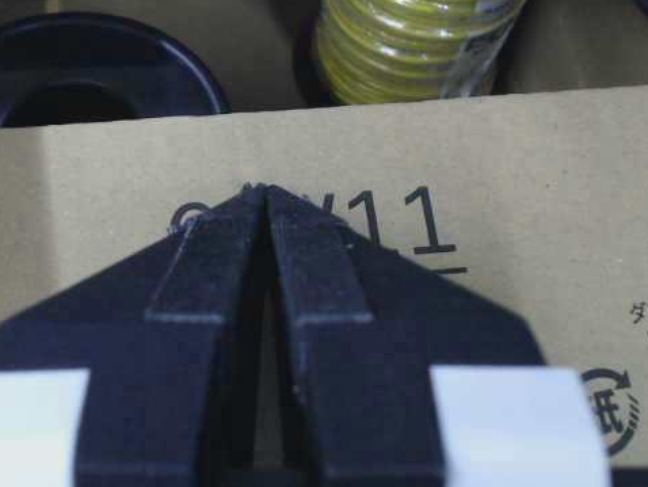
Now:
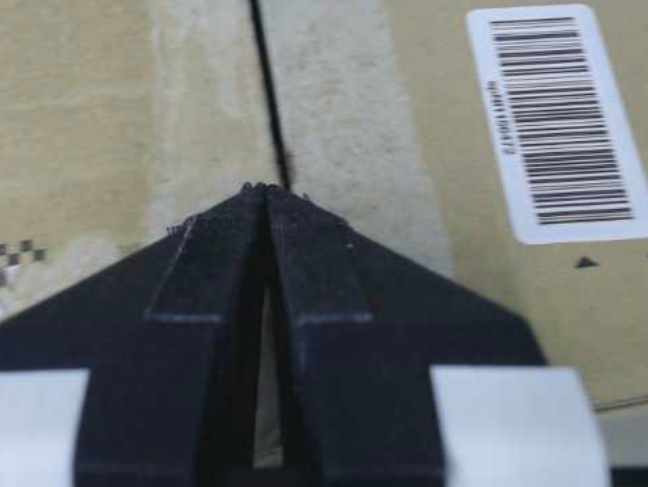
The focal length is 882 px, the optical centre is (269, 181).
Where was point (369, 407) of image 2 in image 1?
on the gripper
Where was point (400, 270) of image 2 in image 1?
on the gripper
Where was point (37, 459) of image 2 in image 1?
on the gripper
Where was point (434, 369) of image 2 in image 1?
on the gripper
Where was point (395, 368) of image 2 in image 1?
on the gripper
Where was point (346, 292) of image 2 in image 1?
on the gripper
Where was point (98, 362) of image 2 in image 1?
on the gripper
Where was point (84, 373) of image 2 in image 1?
on the gripper
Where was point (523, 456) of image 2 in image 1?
on the gripper
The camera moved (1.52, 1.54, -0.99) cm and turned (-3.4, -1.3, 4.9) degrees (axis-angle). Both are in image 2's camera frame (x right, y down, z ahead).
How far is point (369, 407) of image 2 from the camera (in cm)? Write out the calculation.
Same point in image 1: it moves with the camera, so can't triangulate
Estimated depth: about 8.2 cm
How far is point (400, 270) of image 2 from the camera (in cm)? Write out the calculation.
Same point in image 1: it moves with the camera, so can't triangulate
Estimated depth: about 11.2 cm
